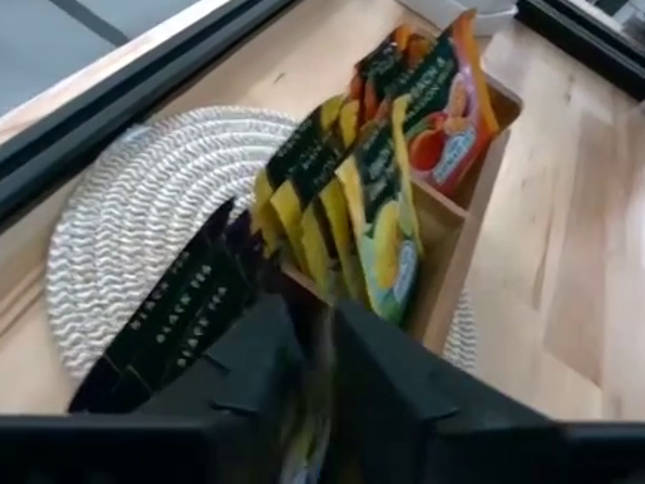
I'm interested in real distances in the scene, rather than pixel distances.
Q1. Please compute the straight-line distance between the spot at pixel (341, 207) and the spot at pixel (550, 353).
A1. around 18.1 centimeters

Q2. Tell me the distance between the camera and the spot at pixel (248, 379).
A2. around 6.6 centimeters

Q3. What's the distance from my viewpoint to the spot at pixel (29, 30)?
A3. around 132.9 centimeters

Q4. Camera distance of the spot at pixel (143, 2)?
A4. around 161.0 centimeters

